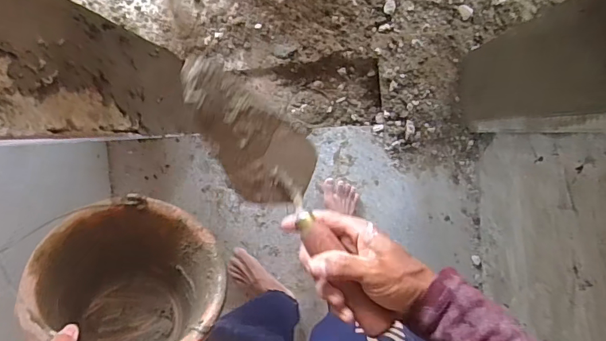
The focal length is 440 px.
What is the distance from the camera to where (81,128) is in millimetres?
566

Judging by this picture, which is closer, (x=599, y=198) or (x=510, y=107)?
(x=599, y=198)

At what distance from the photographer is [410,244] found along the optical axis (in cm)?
120.7

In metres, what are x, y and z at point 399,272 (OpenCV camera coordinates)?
(0.082, 0.088, 0.383)

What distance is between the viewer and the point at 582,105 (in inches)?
25.81

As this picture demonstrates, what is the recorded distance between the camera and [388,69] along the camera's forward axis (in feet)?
3.76

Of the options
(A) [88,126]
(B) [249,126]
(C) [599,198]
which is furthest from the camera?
(C) [599,198]

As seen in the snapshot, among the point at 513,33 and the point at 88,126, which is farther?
the point at 513,33

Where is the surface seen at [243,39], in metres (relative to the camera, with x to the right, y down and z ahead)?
(-0.165, -0.359, 1.181)

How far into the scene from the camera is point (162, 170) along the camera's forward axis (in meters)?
1.26

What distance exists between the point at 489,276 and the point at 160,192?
927 millimetres

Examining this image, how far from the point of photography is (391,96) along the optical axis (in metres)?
1.16

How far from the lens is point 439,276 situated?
0.40 metres

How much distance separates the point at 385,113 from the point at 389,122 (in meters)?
0.03

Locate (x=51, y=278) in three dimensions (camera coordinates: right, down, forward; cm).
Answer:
(-34.1, 14.6, 57.8)

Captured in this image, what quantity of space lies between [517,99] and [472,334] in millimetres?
597

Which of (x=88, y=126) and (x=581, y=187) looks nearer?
(x=88, y=126)

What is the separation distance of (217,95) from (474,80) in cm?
80.4

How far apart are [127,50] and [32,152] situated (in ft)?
1.32

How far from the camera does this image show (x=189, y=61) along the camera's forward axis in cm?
41.6

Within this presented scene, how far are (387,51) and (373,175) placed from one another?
33.3 centimetres

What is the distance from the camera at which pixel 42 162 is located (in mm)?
975

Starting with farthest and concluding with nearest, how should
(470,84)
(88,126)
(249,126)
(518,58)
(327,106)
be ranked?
(327,106), (470,84), (518,58), (88,126), (249,126)
